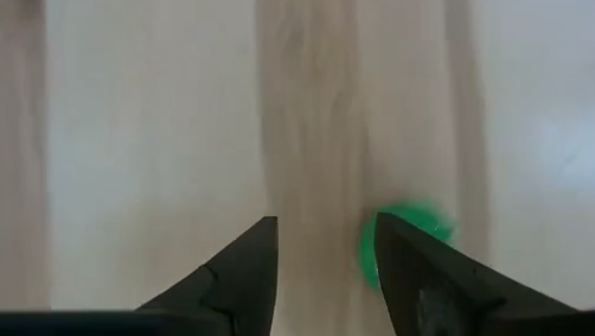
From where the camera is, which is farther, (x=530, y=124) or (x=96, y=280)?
(x=530, y=124)

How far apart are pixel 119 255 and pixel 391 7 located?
16.4 centimetres

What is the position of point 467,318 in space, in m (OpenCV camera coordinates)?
(0.027, 0.024, 0.061)

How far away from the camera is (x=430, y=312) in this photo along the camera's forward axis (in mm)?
73

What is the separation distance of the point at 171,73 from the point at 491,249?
16.7 cm

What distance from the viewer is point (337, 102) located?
174 mm

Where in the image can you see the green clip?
(421, 220)

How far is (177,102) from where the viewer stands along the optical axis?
0.165 metres

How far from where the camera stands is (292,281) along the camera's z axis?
169mm

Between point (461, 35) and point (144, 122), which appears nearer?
point (144, 122)

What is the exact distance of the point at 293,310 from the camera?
169 mm

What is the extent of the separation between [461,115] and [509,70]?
3.4 cm

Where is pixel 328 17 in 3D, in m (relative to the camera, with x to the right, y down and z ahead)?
(0.014, -0.069, 0.175)

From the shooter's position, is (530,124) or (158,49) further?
(530,124)

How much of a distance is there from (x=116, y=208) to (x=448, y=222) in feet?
0.483

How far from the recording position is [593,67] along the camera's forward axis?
0.192 meters

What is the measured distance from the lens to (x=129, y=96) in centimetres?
16.2

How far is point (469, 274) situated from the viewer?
0.229ft
